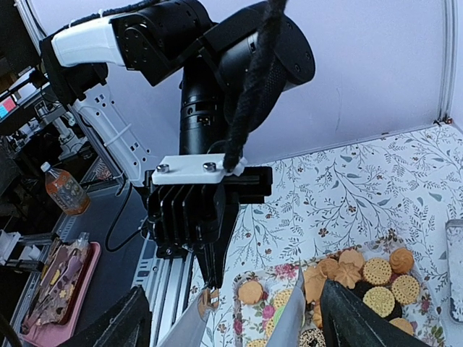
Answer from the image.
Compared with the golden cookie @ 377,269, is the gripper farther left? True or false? True
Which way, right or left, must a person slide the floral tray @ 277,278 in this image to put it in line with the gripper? Left
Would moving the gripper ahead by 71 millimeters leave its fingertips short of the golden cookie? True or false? True
